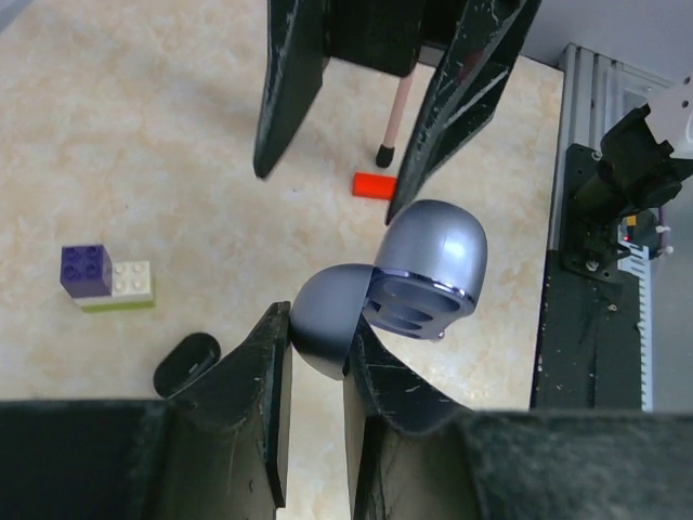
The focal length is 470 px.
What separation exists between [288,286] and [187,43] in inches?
13.96

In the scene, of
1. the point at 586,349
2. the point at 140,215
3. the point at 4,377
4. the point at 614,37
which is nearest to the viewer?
the point at 4,377

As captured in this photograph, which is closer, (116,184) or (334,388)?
(334,388)

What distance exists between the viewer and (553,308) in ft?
1.768

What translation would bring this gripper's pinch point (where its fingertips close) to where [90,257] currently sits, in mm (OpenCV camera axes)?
(-196, -21, 213)

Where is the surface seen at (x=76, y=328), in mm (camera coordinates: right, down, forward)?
(-248, 63, 411)

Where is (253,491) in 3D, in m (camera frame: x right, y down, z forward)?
(-0.015, 0.037, 0.074)

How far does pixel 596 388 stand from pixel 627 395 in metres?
0.035

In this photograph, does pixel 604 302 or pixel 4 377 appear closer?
pixel 4 377

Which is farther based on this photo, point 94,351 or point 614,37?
point 614,37

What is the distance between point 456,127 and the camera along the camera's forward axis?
0.195 metres

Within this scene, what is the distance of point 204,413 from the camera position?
0.068 metres

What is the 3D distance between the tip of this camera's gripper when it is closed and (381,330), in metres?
0.333

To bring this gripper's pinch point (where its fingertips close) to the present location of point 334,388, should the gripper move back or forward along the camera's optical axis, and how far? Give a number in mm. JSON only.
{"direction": "forward", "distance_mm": 296}

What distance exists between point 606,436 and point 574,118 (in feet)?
2.463

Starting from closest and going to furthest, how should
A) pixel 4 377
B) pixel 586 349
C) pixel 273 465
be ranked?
pixel 273 465 < pixel 4 377 < pixel 586 349

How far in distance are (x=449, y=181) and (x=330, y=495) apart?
37.9cm

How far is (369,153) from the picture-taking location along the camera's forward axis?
22.72 inches

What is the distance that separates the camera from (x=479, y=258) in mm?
116

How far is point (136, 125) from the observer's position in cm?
51.9

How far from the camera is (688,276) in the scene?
601mm

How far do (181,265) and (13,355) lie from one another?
165 millimetres

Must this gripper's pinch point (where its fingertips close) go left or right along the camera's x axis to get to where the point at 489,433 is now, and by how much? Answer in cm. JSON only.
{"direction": "right", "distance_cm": 2.1}

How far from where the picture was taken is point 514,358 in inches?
19.80

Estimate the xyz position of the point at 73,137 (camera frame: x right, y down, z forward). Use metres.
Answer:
(-0.301, -0.135, 0.493)

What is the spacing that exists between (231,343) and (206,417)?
0.389 m

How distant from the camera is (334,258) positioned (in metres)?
0.504
